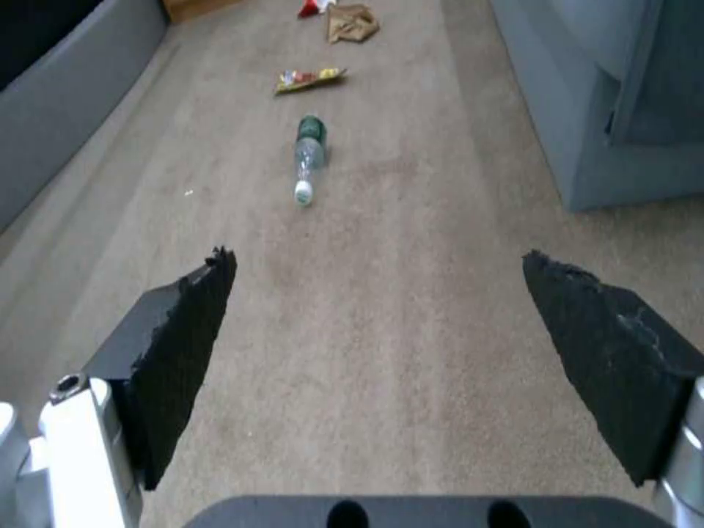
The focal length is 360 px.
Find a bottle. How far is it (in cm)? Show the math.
Pixel: (312, 138)
Opposite edges: (295, 159), (324, 162)
Apparent size = √((324 − 295)² + (162 − 159)²) = 29 px
Real size ≈ 5.9 cm
Distance from the camera = focal length × real size ÷ apparent size = 360 × 5.9 ÷ 29 = 73.2 cm
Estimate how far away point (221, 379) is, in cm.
52.0
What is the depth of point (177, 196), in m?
0.81
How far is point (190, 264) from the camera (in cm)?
67.2
